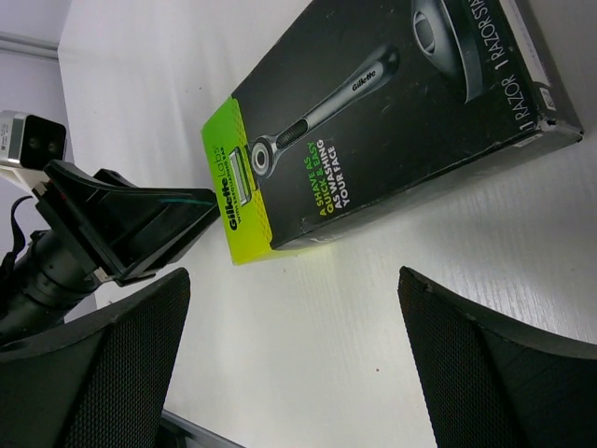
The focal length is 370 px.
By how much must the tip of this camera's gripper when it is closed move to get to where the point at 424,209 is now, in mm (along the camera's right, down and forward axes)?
(68, -29, 38)

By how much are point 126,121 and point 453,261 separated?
47.6 centimetres

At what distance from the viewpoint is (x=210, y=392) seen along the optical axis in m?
0.389

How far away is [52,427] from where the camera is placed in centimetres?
6.7

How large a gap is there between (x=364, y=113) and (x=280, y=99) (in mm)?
54

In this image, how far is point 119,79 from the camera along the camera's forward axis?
0.503 meters

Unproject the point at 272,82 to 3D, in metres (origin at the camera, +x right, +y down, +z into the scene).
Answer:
(-0.012, -0.073, 0.186)

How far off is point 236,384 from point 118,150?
1.265ft

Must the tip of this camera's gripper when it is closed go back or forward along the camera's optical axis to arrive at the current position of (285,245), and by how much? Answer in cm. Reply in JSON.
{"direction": "forward", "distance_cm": 4.4}

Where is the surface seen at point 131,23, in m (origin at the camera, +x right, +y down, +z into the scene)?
(-0.207, -0.252, 0.452)

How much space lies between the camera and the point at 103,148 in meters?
0.593

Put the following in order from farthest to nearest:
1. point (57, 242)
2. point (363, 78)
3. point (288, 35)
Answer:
point (57, 242) → point (288, 35) → point (363, 78)

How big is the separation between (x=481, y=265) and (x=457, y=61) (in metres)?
0.095

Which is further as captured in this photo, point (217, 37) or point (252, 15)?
point (217, 37)

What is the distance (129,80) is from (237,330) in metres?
0.363

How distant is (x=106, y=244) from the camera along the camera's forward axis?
0.825 feet

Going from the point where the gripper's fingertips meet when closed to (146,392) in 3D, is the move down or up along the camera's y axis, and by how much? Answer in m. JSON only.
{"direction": "down", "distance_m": 0.029}

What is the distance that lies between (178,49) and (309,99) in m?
0.266

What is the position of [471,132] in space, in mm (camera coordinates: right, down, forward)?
(56, -30, 117)

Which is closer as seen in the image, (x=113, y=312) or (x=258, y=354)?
(x=113, y=312)

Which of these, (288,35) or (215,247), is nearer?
(288,35)

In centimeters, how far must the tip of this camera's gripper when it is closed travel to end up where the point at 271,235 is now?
5.2

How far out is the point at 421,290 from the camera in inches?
4.80

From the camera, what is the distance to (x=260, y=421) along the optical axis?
0.321m

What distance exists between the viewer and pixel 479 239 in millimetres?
168

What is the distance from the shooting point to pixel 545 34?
142 millimetres

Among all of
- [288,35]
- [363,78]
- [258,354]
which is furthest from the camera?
[258,354]
